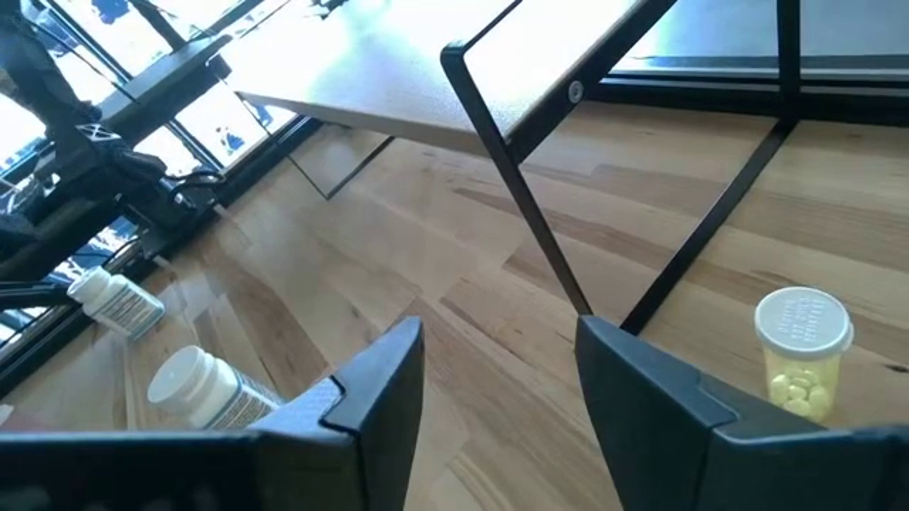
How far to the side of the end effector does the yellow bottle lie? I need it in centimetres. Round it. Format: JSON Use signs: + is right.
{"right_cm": 11}
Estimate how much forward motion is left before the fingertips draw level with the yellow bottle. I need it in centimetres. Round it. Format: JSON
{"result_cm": 4}
